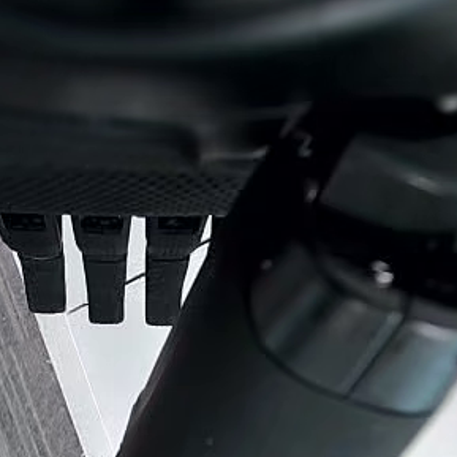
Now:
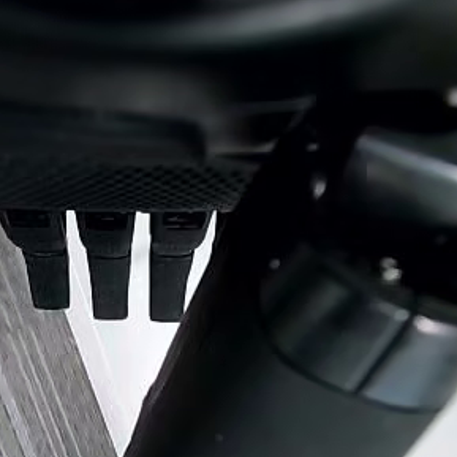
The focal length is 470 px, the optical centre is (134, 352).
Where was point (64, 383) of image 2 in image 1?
[41, 400]
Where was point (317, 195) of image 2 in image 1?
on the gripper
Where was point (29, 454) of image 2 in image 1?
out of view
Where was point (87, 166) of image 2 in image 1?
on the gripper
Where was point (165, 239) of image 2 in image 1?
on the gripper
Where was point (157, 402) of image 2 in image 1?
on the gripper
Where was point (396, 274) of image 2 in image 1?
on the gripper
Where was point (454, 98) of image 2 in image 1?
on the gripper
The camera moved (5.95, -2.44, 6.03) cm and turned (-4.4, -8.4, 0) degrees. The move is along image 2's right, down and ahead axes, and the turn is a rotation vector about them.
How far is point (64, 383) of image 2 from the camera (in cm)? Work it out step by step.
Match in image 1: (41, 400)
Lens distortion: small
Without the rotation = (41, 400) rotated by (4.4, 8.4, 0) degrees = (111, 363)
Parallax in x = 111 - 64 = 47 px
Pixels from centre = 111 - 134 = -23 px
Depth = (focal length * move right - pixels from centre * move ahead) / parallax = (470 * 5.95 - (-23) * 6.03) / 47 = (2796.5 - (-138.69)) / 47 = 2935.19 / 47 = 62.5 cm
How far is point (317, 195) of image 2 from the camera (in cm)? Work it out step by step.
Match in image 1: it moves with the camera, so can't triangulate
Estimated depth: about 4.6 cm
